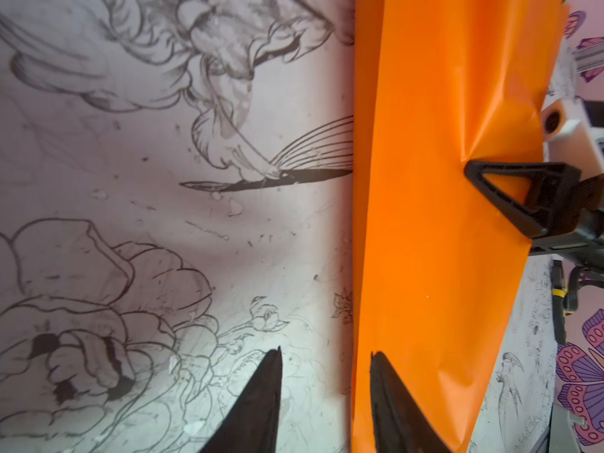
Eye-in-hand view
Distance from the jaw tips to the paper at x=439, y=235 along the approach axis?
0.119 m
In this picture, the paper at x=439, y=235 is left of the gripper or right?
right
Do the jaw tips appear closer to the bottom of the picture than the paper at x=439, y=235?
yes
